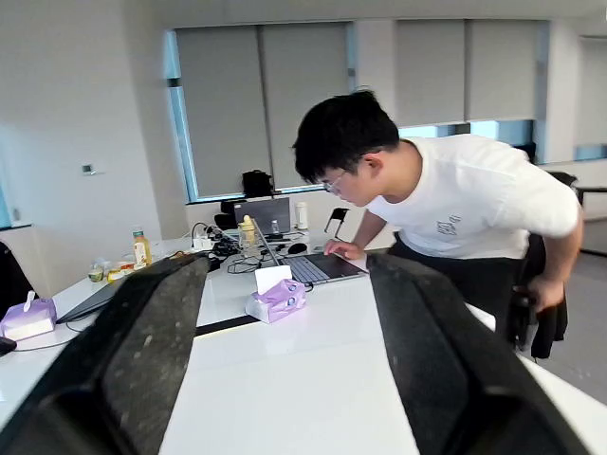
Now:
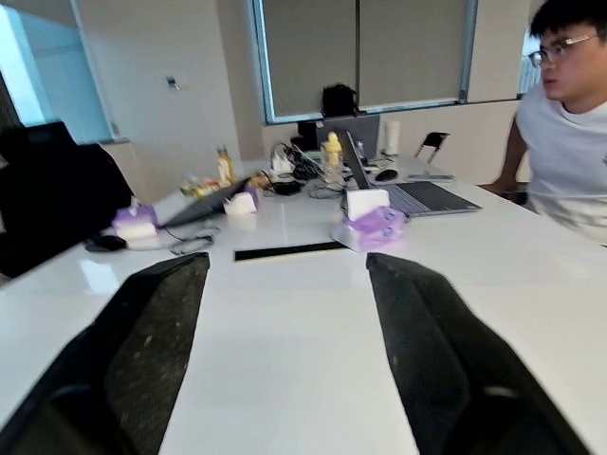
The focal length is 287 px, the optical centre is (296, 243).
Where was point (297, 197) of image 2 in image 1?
[215, 273]
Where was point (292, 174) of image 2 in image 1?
[212, 251]
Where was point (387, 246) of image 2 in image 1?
[292, 315]
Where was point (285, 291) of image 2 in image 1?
[193, 373]
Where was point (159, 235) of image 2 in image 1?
[57, 330]
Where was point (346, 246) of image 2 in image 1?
[257, 319]
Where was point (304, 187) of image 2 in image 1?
[223, 263]
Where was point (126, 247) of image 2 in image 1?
[16, 349]
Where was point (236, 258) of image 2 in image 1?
hidden
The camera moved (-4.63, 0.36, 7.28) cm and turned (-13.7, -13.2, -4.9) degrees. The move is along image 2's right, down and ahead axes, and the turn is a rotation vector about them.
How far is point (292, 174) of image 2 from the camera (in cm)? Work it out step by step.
Same point in image 1: (212, 251)
Lens distortion: small
With the camera's turn undone = (212, 251) rotated by (13.7, 13.2, 4.9) degrees = (282, 178)
Parallax in x = 282 − 292 = -10 px
Pixels from centre = 282 − 296 = -14 px
Depth = (focal length × move right − pixels from centre × move ahead) ÷ parallax = (287 × (-4.63) − (-14) × 7.28) ÷ (-10) = (-1328.81 − (-101.92)) ÷ (-10) = -1226.89 ÷ (-10) = 122.7 cm
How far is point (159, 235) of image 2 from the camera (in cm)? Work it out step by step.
Same point in image 1: (57, 330)
Lens distortion: small
With the camera's turn undone = (57, 330) rotated by (13.7, 13.2, 4.9) degrees = (155, 237)
Parallax in x = 155 − 159 = -4 px, too small to triangulate
Estimated depth ≈ 76.7 cm
